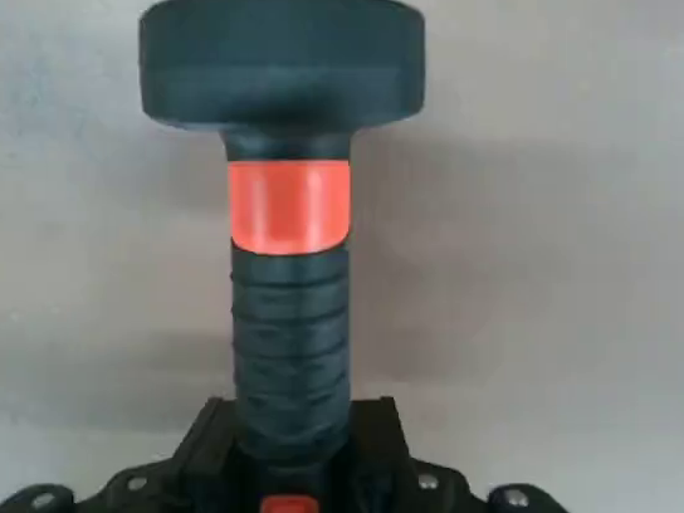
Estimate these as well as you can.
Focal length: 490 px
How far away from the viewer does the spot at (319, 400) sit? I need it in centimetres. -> 10.3 centimetres
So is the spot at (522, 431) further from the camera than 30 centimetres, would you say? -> no
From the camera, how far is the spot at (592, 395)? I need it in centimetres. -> 25.0 centimetres
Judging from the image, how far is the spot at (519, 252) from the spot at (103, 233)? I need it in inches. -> 7.2 inches
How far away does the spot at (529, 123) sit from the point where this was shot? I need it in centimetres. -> 20.6 centimetres
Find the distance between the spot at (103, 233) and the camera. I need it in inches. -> 8.1 inches
